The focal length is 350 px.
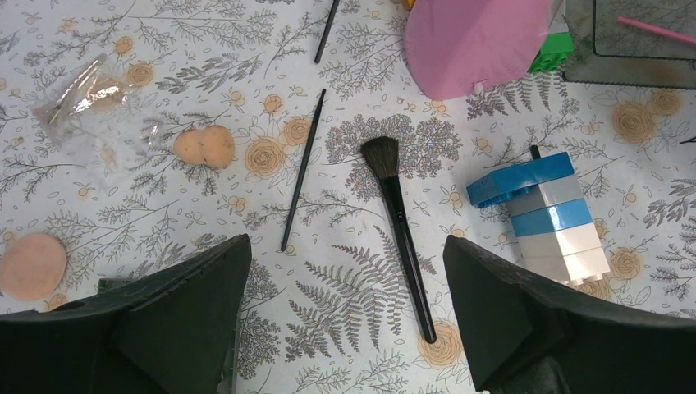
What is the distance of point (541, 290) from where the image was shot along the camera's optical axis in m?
0.09

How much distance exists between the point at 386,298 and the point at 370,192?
9.9 cm

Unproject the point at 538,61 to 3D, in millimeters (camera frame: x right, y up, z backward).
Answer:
(184, 135, -341)

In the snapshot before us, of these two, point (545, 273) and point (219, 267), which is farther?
point (545, 273)

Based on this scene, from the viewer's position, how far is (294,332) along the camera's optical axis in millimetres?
315

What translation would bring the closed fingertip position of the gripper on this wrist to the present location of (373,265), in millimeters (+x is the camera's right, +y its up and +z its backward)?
(24, -41, -176)

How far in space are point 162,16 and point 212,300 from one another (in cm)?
38.1

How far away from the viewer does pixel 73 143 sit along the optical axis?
0.35m

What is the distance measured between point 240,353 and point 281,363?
3.8 centimetres

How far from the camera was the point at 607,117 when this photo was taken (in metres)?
0.35

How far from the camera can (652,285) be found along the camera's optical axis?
0.32 m

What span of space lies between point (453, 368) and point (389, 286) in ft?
0.29

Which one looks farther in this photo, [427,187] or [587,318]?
[427,187]

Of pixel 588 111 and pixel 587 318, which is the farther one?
pixel 588 111

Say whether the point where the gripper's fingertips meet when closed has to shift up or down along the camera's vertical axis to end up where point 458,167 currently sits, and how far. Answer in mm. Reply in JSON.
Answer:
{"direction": "up", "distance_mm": 51}

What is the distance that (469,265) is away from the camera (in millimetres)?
119

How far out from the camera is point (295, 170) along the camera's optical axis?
1.120ft

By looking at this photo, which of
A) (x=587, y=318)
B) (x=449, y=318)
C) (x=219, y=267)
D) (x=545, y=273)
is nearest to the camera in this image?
(x=587, y=318)

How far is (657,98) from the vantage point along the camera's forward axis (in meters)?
0.35

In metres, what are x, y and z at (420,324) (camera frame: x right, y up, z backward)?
(0.063, -0.109, -0.311)

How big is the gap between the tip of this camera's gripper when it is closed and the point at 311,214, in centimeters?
18.8

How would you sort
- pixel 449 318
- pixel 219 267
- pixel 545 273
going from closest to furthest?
1. pixel 219 267
2. pixel 545 273
3. pixel 449 318

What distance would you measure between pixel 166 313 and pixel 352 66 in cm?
32.5

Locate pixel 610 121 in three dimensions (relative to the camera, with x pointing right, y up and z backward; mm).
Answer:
(260, 80, -348)

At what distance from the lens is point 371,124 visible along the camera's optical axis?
0.35 m

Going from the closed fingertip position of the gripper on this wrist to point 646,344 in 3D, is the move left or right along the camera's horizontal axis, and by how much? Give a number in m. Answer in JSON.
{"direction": "right", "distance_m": 0.043}

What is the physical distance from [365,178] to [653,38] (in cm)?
33.6
